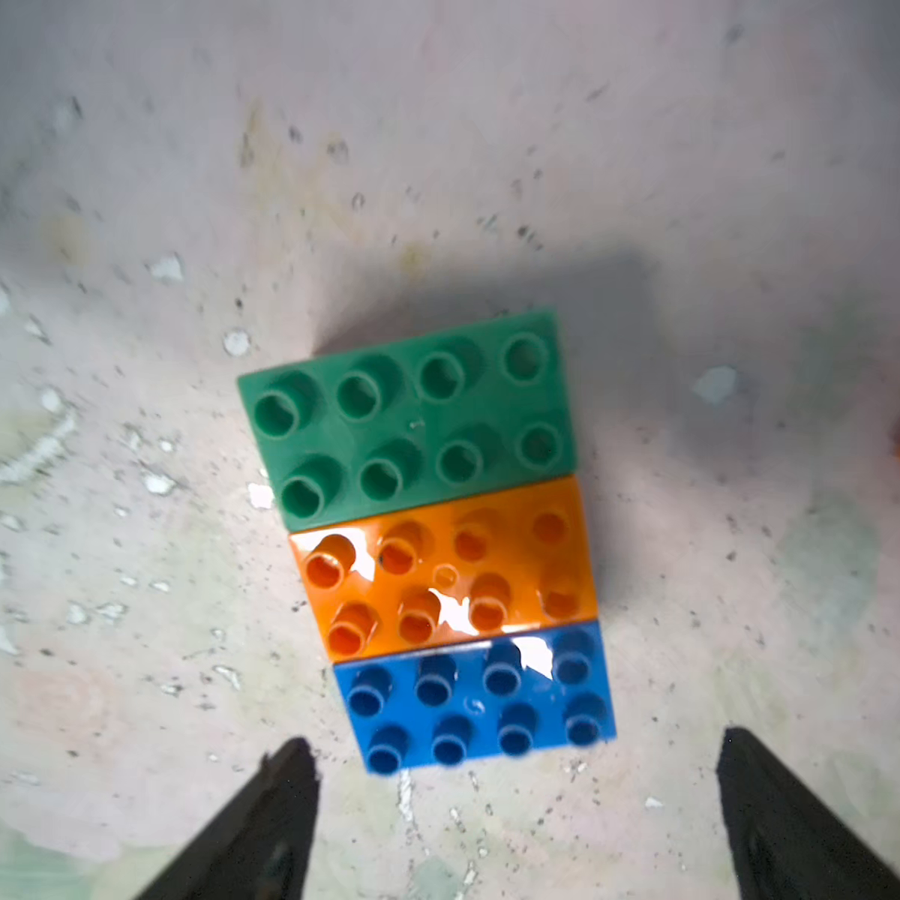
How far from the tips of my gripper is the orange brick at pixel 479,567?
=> 0.03 meters.
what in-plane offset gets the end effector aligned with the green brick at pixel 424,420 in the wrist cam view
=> 0.02 meters to the left, 0.05 meters up.
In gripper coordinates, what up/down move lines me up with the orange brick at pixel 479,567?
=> 0.02 meters up.
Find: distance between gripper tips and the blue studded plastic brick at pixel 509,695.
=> 0.02 meters.
